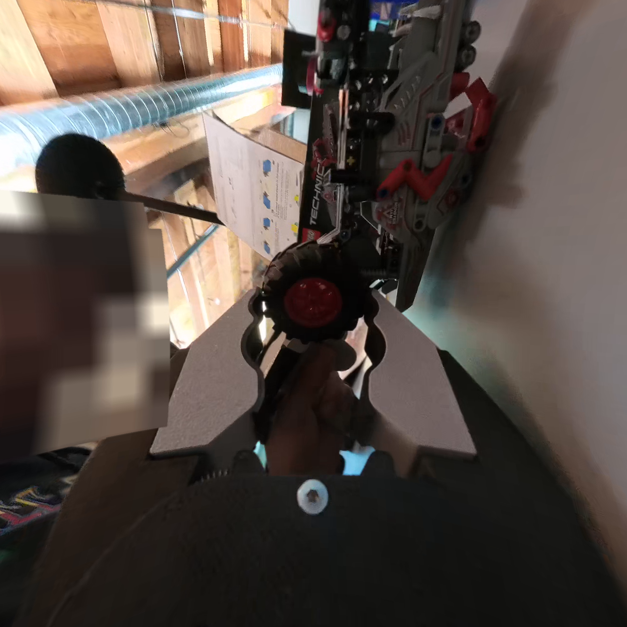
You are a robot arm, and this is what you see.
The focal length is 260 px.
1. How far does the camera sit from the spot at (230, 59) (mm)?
Around 4382 mm.
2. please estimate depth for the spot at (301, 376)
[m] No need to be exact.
Close to 0.18 m.
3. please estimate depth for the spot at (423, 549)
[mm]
Approximately 43 mm.
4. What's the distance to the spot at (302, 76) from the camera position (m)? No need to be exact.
Estimated at 1.33 m.
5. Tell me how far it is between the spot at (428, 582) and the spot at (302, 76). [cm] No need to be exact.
~179 cm
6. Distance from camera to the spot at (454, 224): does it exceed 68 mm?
Yes
